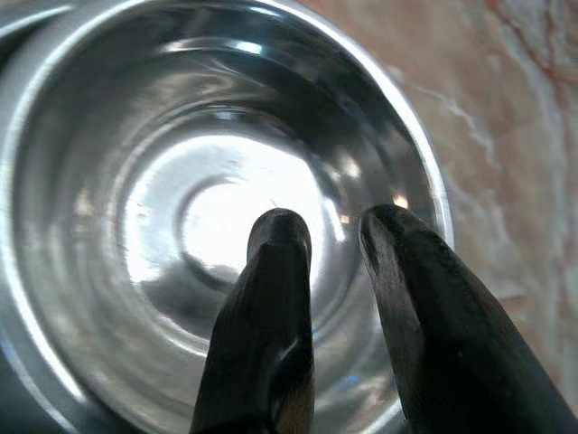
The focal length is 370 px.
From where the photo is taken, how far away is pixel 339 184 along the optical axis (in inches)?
6.56

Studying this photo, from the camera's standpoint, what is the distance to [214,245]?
0.469 ft

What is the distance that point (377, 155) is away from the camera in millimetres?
160

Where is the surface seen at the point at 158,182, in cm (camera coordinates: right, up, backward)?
(-4.9, 1.2, -13.7)

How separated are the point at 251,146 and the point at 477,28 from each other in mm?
277

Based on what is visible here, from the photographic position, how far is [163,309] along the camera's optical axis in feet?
0.41

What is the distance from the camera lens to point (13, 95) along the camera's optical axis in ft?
0.27

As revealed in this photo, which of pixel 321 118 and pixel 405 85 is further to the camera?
pixel 405 85

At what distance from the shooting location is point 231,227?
14.8cm

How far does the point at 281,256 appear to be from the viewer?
7.2 cm

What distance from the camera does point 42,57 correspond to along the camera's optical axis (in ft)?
0.28

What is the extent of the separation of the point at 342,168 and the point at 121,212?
9.3 cm

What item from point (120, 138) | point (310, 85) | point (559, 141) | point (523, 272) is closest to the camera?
point (120, 138)

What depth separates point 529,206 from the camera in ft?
0.96

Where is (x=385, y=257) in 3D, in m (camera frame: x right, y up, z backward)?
(0.022, -0.010, -0.081)

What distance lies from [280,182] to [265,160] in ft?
0.04

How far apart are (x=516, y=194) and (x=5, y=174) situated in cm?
31.9

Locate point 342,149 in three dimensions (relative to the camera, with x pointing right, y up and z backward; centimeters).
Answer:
(2.4, 2.8, -16.2)

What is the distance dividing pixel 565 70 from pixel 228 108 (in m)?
0.43

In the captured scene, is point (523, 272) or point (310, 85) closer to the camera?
point (310, 85)

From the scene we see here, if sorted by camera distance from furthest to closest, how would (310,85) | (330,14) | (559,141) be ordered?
(559,141), (330,14), (310,85)

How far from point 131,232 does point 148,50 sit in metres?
0.06

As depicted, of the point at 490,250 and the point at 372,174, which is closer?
the point at 372,174
